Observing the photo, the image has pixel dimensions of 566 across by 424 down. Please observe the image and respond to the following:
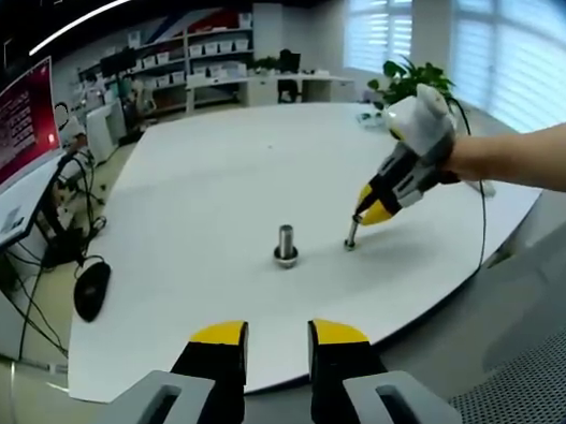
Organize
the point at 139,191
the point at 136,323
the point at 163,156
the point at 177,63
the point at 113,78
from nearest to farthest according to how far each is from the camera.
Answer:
the point at 136,323 → the point at 139,191 → the point at 163,156 → the point at 113,78 → the point at 177,63

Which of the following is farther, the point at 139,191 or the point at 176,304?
the point at 139,191

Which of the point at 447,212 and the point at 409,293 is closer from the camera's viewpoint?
the point at 409,293

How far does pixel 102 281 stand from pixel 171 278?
0.440 ft

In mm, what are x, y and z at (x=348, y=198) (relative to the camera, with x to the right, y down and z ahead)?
(143, -31, 482)

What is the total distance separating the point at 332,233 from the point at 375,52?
3.86m

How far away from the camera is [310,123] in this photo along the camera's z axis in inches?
35.49

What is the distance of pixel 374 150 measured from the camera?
701 mm

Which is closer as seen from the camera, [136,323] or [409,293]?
[136,323]

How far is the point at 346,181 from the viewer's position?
53.6 cm

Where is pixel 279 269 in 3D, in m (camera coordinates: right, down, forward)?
(-0.004, 0.087, 0.334)

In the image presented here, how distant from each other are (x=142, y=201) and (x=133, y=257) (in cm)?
18.7

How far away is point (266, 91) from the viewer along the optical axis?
2.99 meters

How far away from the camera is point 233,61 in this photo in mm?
4424

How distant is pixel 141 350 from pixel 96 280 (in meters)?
0.15

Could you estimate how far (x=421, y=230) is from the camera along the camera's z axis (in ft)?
1.32

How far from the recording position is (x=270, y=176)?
550mm

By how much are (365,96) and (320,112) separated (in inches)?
101.80

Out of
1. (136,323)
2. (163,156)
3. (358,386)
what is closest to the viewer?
(358,386)

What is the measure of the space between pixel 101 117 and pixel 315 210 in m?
3.91

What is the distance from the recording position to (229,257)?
1.159ft

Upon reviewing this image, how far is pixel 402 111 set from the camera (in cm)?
21.9

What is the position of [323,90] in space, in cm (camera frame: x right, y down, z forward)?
(68.1, -198.3, 330.9)
